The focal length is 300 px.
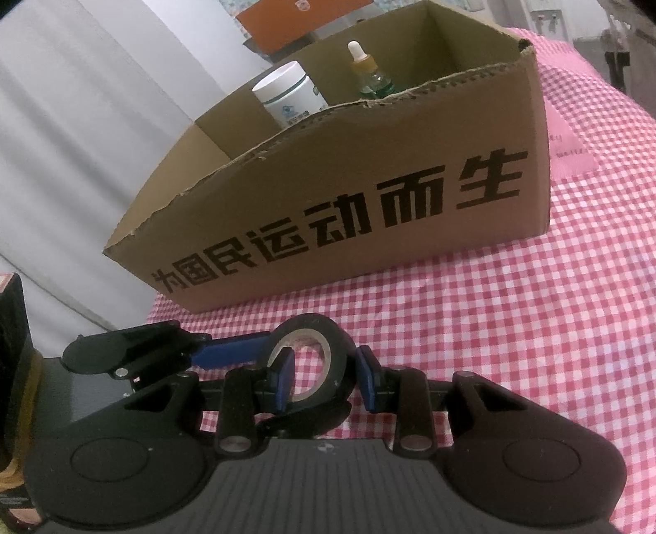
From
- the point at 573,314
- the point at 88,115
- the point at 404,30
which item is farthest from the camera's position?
the point at 88,115

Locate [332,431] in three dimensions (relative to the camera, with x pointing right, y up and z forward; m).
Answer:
(0.002, -0.080, 0.138)

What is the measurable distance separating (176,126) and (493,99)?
4.888ft

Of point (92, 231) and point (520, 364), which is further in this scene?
point (92, 231)

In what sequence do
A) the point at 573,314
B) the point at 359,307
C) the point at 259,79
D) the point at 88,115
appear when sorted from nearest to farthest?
the point at 573,314
the point at 359,307
the point at 259,79
the point at 88,115

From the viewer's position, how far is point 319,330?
15.4 centimetres

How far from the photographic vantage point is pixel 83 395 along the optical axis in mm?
105

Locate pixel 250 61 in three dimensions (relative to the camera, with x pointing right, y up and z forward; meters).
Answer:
(-0.416, 1.123, 1.399)

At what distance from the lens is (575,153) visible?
0.16m

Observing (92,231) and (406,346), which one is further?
(92,231)

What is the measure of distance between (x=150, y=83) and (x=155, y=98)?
0.10 metres

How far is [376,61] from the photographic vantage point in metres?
0.26

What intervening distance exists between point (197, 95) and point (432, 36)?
134.7 cm

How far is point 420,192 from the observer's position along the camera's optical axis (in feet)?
0.45

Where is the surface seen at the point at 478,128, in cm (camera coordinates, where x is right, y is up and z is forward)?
(5.9, 5.5, 10.4)

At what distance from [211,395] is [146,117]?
4.732 feet

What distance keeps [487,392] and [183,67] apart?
1545 millimetres

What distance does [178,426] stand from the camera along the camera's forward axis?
59 millimetres

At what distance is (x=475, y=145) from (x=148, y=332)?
197 millimetres

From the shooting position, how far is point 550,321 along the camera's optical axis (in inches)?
4.81

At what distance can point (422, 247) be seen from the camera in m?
0.17

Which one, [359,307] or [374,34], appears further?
[374,34]

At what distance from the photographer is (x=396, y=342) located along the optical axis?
161 millimetres
